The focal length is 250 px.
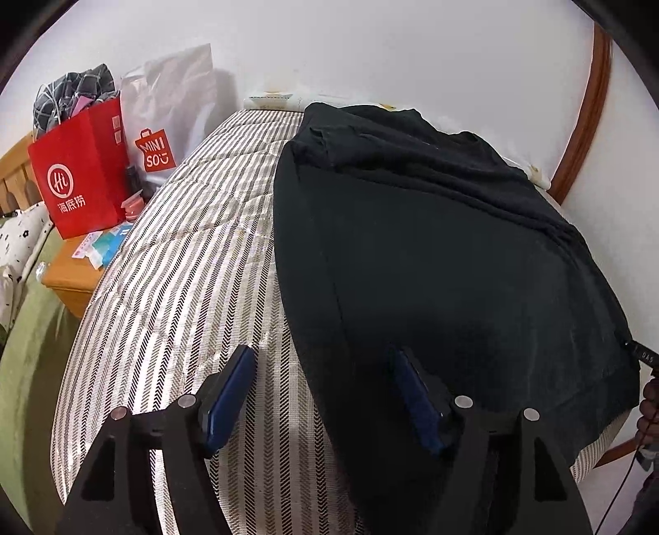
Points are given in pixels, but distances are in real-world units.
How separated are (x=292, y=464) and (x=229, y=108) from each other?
0.603 meters

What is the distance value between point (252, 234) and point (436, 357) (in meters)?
0.145

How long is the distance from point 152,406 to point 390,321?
0.133 m

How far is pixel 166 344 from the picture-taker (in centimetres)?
11.2

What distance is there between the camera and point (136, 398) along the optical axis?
0.292ft

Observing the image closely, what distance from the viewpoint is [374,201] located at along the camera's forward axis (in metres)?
0.209

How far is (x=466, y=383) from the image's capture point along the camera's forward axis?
115 mm

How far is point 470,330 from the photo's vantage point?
0.136m

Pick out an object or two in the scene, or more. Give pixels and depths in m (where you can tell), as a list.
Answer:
- striped bed (185, 288): 0.136 m
- red paper bag (78, 173)
- white Miniso bag (173, 111): 0.324 m
- wooden nightstand (70, 280)
- striped herringbone quilt (185, 264): 0.150 m
- white wall (371, 54)

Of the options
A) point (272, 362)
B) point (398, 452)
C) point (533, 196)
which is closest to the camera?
point (398, 452)

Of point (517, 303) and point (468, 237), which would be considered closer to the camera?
point (517, 303)

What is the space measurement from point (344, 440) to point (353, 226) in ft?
0.468

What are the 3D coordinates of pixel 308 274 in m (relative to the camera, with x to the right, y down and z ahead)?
(-0.009, -0.005, 0.146)

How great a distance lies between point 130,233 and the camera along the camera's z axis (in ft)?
0.533

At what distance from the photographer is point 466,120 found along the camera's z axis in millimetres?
444

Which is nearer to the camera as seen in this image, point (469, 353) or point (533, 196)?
point (469, 353)

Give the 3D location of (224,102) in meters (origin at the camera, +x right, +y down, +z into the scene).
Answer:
(-0.212, -0.386, 0.406)

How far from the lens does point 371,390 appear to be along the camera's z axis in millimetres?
110
